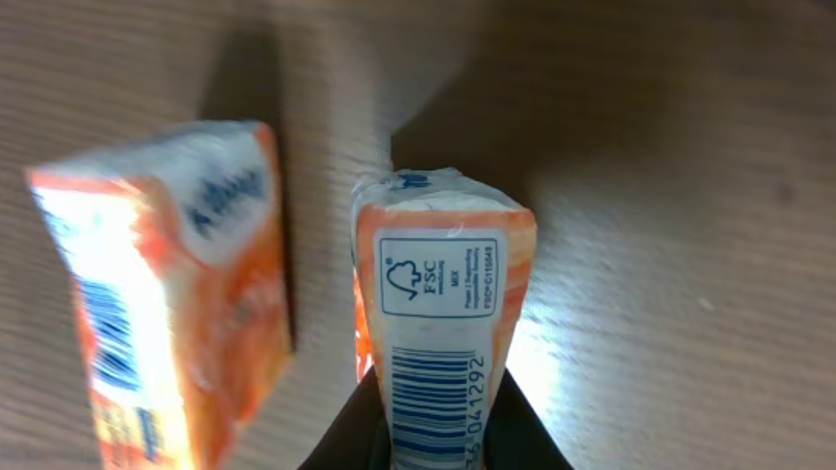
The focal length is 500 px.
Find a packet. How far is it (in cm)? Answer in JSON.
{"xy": [158, 206], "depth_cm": 8.6}
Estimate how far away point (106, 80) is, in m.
0.135
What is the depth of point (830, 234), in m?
0.112
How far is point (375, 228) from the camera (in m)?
0.065
